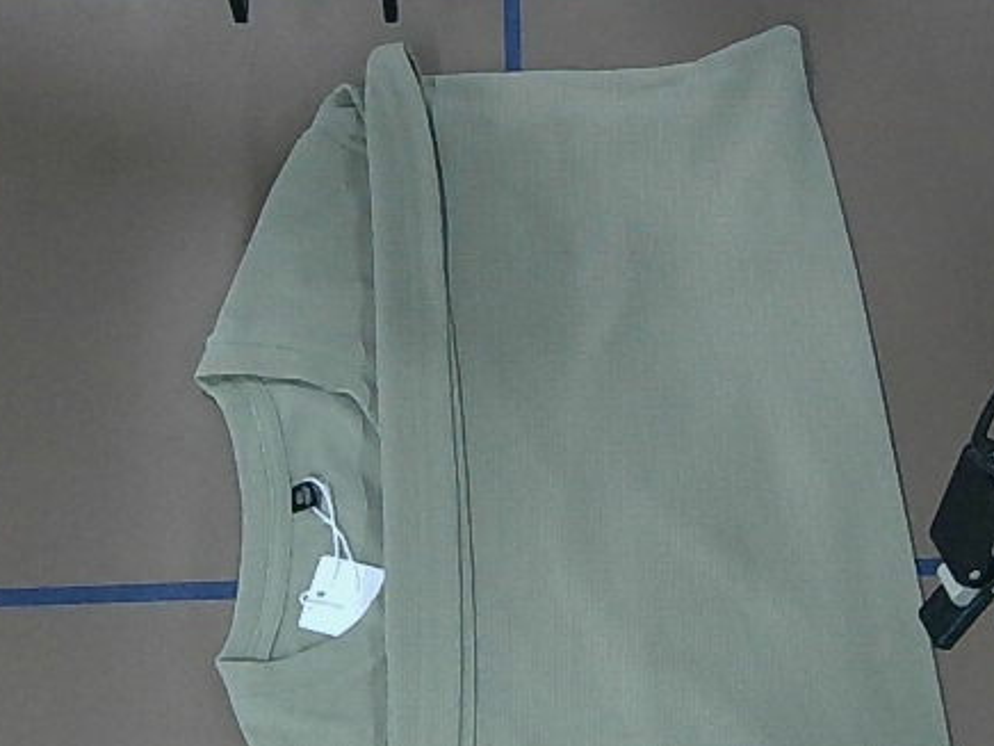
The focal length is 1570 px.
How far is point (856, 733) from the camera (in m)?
0.79
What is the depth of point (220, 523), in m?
0.84
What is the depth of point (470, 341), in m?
0.88
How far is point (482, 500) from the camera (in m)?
0.84
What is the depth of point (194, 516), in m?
0.84
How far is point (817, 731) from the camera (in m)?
0.79
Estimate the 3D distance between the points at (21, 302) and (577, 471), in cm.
33.0
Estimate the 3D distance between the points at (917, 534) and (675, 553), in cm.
13.3
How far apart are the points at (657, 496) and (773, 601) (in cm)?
8.3
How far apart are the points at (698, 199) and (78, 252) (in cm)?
35.9
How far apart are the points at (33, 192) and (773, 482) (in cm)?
46.2
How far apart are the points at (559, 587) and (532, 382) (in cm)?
12.0
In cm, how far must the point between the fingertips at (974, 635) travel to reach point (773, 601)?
14.5
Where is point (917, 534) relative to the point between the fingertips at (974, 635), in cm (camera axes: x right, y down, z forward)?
0.3, -2.9, 15.2
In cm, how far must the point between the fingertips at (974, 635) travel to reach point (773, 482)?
18.0
